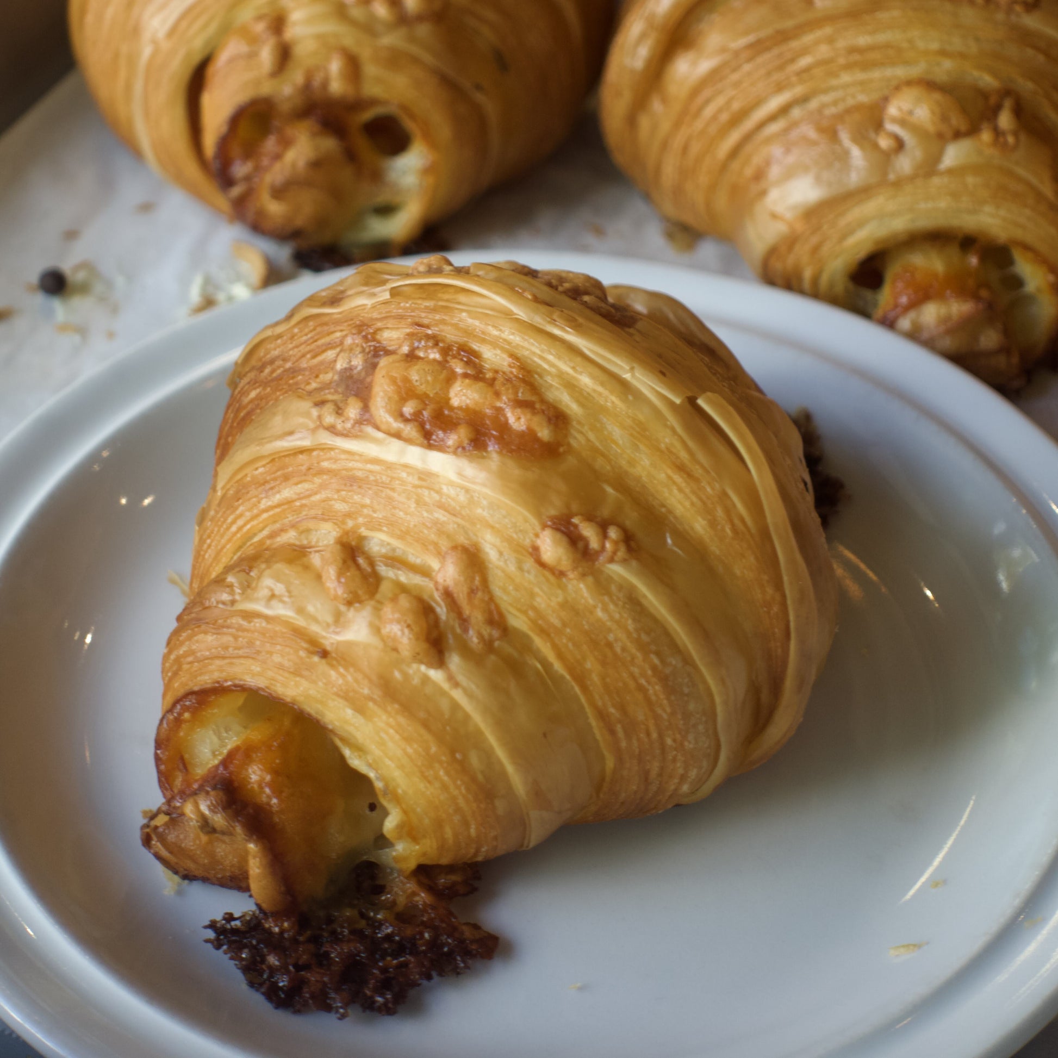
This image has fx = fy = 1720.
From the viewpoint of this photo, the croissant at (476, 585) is two hundred fifty-one millimetres away.
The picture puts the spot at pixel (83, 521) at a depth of three hundred twenty millimetres.
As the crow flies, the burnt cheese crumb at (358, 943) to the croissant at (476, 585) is fifty-seven millimetres.
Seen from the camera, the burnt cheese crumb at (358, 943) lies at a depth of two hundred fifty-seven millimetres.
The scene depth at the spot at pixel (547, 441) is two hundred fifty-five millimetres.
